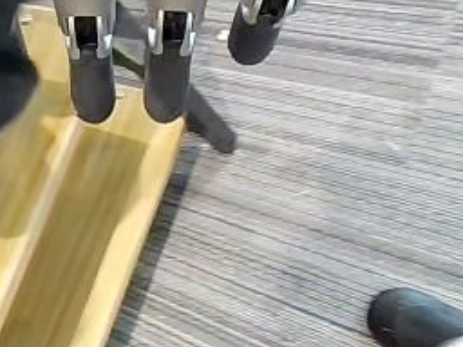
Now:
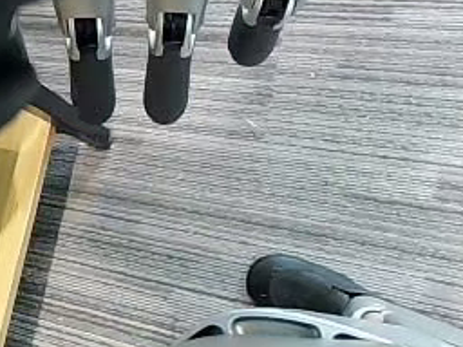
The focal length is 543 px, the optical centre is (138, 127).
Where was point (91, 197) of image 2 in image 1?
[207, 200]
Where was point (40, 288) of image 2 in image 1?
[145, 282]
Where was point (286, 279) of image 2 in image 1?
[415, 316]
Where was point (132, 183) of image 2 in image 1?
[253, 192]
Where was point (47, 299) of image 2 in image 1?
[151, 294]
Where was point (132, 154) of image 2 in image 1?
[256, 162]
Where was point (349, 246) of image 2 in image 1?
out of view
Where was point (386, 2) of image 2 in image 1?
out of view
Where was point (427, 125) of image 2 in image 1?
out of view
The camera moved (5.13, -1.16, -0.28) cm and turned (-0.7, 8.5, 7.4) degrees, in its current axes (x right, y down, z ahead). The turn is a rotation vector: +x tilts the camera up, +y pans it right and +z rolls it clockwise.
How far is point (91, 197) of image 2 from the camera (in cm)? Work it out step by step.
Match in image 1: (207, 200)
Lens distortion: small
Without the rotation = (207, 200) rotated by (0.7, -8.5, -7.4) degrees = (135, 188)
Disparity in x = 135 - 91 = 44 px
Pixels from centre = 135 - 138 = -3 px
Depth = (focal length * move right - pixels from centre * move ahead) / disparity = (543 * 5.13 - (-3) * (-0.28)) / 44 = (2785.59 - 0.84) / 44 = 2784.75 / 44 = 63.3 cm
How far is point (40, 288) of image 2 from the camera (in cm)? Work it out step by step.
Match in image 1: (145, 282)
Lens distortion: small
Without the rotation = (145, 282) rotated by (0.7, -8.5, -7.4) degrees = (84, 279)
Disparity in x = 84 - 40 = 44 px
Pixels from centre = 84 - 138 = -54 px
Depth = (focal length * move right - pixels from centre * move ahead) / disparity = (543 * 5.13 - (-54) * (-0.28)) / 44 = (2785.59 - 15.12) / 44 = 2770.47 / 44 = 63.0 cm
